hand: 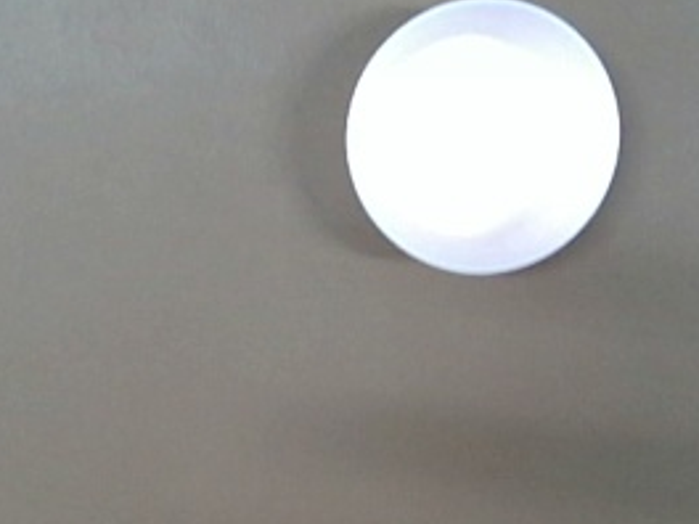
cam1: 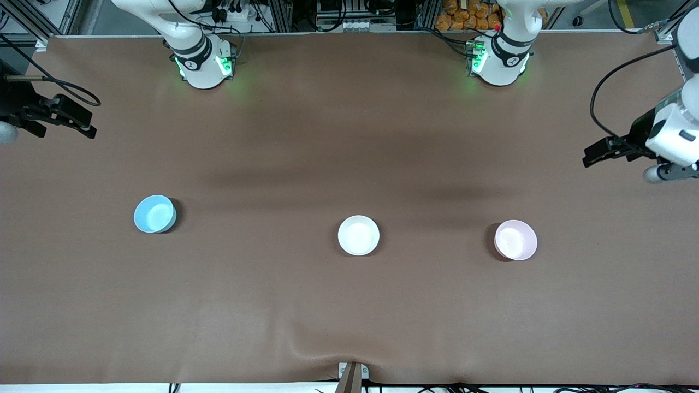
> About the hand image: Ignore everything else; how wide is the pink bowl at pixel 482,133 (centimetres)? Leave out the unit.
12.3
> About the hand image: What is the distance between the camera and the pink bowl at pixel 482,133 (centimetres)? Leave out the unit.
47.5
